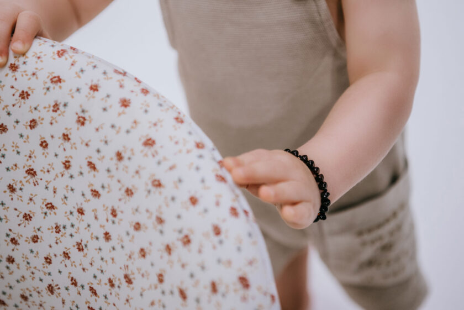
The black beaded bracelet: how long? Approx. 4.4 cm.
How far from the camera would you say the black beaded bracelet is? Approx. 35.8 cm.
